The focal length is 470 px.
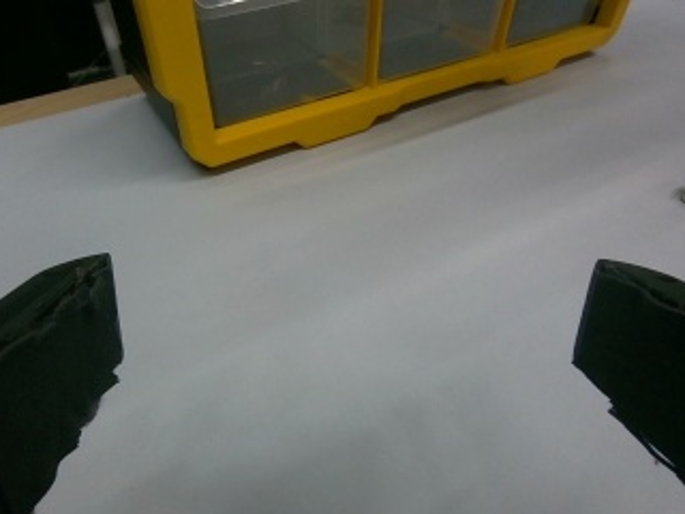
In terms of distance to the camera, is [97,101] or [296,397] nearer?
[296,397]

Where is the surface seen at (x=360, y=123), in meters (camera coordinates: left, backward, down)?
(-0.012, -0.328, -0.094)

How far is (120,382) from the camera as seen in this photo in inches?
7.23

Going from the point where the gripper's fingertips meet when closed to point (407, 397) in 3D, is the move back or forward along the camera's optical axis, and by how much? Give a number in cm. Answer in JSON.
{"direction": "forward", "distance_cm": 7.2}

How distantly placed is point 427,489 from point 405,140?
0.231 meters

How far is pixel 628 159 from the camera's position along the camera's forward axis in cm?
31.5

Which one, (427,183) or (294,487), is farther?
(427,183)

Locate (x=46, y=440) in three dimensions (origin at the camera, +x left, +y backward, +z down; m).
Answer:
(0.041, -0.061, 0.026)

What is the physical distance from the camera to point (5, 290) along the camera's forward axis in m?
0.216

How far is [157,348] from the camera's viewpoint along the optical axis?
0.197 meters

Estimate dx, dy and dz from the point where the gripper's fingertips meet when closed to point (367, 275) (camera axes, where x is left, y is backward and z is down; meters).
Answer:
(-0.012, -0.119, 0.001)

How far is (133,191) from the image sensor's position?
0.276 meters

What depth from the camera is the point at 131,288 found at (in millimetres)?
221

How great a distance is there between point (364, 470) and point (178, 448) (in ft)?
0.224

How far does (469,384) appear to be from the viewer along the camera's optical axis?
0.625 feet

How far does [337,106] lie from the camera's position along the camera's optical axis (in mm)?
310

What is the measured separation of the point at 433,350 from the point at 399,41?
0.724ft

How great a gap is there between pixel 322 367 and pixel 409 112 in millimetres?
232

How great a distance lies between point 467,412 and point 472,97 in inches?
10.73

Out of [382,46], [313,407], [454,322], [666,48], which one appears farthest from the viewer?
[666,48]

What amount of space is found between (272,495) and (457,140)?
0.258 metres

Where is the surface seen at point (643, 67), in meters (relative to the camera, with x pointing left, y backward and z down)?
(-0.259, -0.422, -0.164)

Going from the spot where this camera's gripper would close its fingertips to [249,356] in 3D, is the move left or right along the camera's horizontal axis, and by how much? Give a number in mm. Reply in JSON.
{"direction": "left", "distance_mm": 40}

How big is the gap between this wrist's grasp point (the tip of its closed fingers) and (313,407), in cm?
8.5

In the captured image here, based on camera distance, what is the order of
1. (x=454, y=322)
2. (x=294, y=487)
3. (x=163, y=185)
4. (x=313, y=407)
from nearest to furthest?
1. (x=294, y=487)
2. (x=313, y=407)
3. (x=454, y=322)
4. (x=163, y=185)

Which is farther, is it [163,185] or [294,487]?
[163,185]

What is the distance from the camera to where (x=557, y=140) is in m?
0.331
